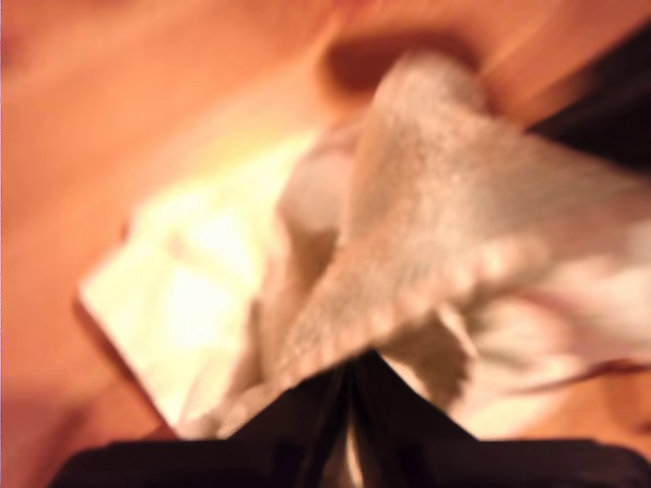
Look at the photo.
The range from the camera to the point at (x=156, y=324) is 5.5 inches.
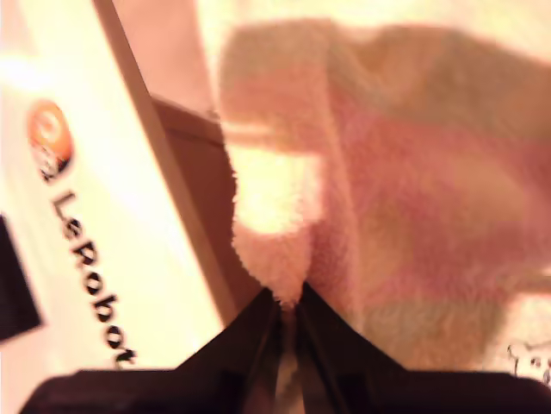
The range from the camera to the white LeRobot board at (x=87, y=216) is 9.6 inches.
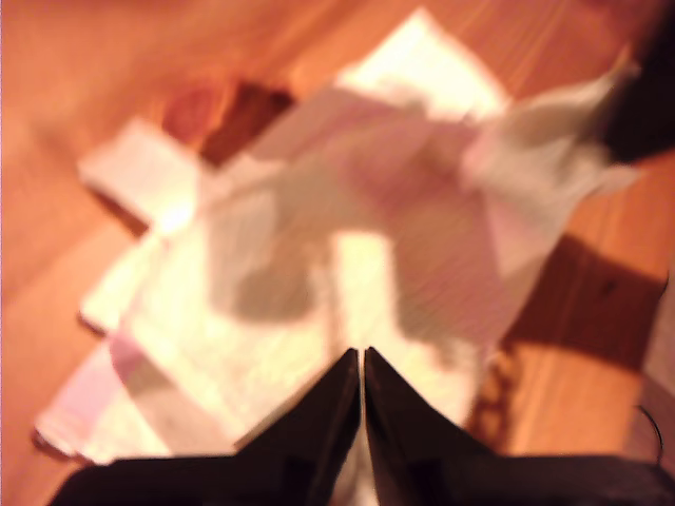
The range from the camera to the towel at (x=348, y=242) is 7.5 inches.
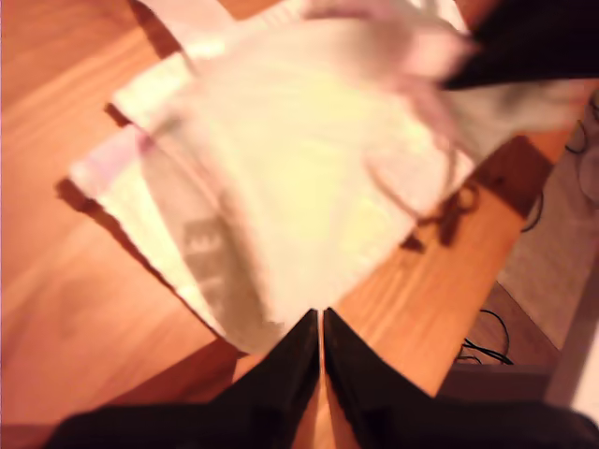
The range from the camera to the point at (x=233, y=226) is 6.6 inches.
